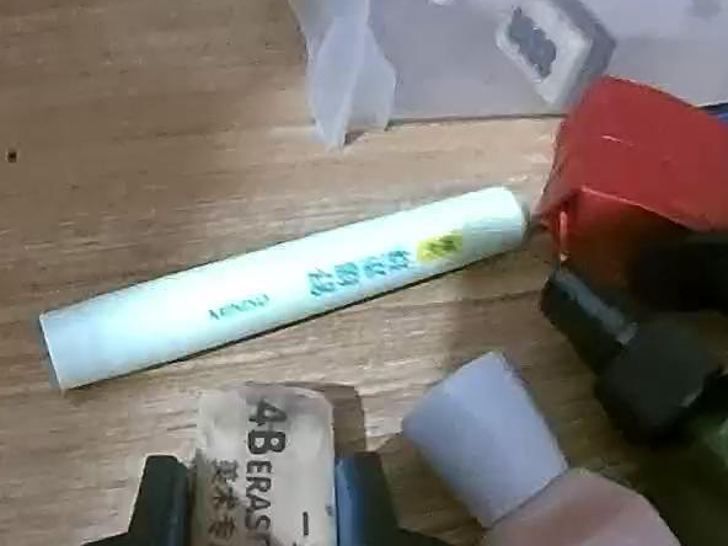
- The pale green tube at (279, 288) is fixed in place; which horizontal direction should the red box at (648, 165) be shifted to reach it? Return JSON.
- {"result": "left"}
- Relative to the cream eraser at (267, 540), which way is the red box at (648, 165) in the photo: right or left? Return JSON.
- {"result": "right"}
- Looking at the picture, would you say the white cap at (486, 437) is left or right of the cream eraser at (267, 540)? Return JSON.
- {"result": "right"}
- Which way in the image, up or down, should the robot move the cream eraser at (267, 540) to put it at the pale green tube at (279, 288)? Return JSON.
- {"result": "up"}
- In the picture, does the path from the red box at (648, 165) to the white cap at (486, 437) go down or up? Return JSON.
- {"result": "down"}
